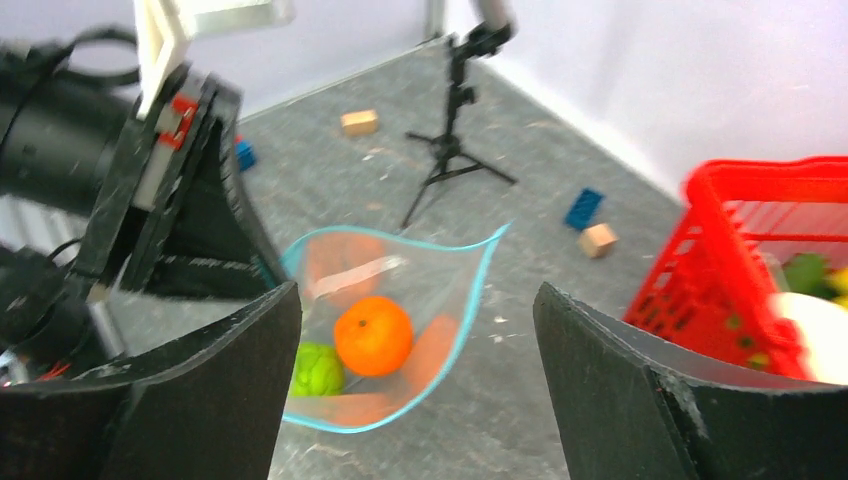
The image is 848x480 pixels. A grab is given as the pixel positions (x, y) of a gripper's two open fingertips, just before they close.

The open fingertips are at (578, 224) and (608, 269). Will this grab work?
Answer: Yes

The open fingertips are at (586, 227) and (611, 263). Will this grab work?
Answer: Yes

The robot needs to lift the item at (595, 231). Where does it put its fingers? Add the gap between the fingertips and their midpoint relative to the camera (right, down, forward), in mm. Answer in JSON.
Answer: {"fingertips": [[581, 226], [606, 266]], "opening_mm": 67, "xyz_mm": [228, 6, 573]}

